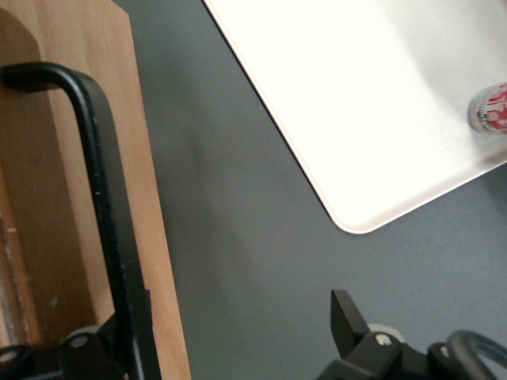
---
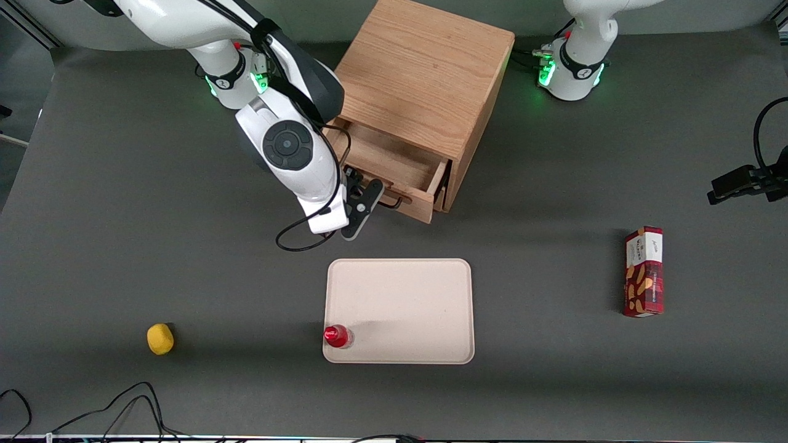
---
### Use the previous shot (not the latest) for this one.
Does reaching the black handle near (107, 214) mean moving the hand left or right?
Left

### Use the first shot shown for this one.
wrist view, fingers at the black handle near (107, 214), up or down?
Up

